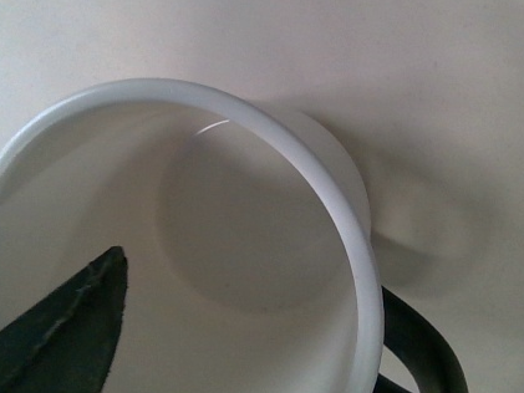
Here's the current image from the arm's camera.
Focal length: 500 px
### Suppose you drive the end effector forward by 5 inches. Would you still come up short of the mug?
no

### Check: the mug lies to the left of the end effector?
yes

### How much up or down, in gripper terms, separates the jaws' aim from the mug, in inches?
3.1 inches down

